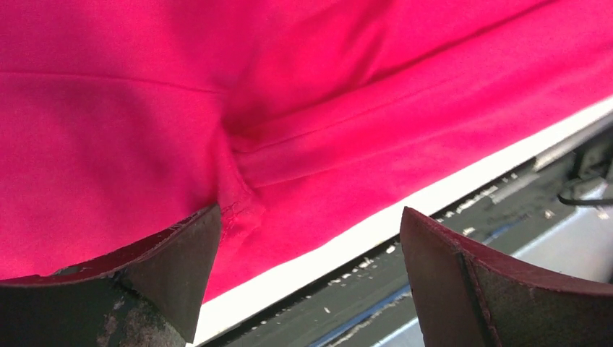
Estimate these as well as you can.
Question: Estimate, in the real 3D scene, the distance from pixel (365,222) to pixel (358,69).
Answer: 0.109m

Question: Say the depth of pixel (567,176).
Answer: 0.309m

Question: Say which is nearer to the lens: pixel (242,261) or pixel (365,222).
Answer: Pixel (242,261)

Question: Give me the depth of pixel (175,74).
Answer: 0.127m

Question: From the camera, how far is pixel (358,69)?
Answer: 0.158m

Question: What's the camera's distance to pixel (235,238)?
Answer: 0.177m

